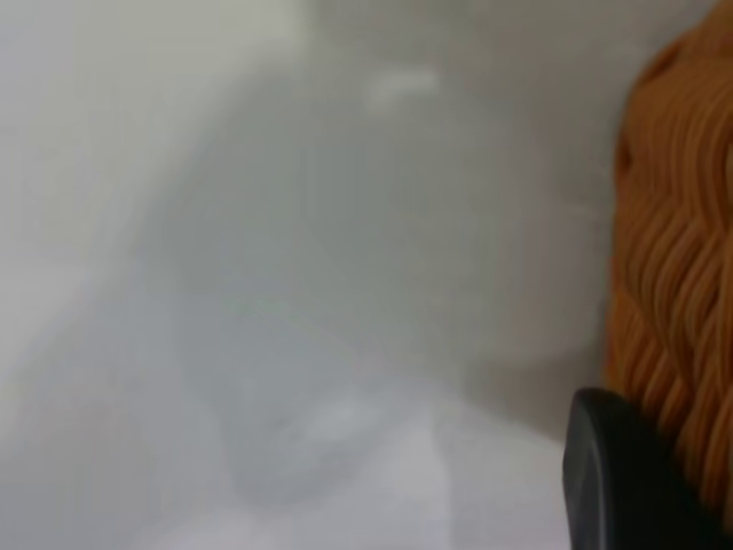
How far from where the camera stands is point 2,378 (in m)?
0.13

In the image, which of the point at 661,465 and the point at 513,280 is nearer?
the point at 661,465

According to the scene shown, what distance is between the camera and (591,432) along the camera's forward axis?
11.1 cm

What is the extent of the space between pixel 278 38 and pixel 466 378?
0.265 feet

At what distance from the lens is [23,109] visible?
120 mm

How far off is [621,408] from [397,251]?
0.171ft

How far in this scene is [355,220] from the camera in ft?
0.46

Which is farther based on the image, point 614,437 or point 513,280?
point 513,280

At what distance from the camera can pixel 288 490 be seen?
0.16 meters

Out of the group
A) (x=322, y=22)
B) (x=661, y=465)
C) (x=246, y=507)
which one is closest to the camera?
(x=661, y=465)

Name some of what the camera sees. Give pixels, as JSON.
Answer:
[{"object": "weave", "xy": [680, 262]}]

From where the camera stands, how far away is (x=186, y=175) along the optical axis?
13.1 cm

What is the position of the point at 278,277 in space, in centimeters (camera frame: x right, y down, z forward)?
(-1.9, -0.1, 14.0)

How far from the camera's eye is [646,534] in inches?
3.35

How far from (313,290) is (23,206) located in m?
0.05

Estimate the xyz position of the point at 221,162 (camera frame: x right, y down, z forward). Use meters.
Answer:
(-0.029, -0.023, 0.132)

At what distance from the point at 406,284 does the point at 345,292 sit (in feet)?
0.04

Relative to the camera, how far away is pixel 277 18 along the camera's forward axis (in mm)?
126
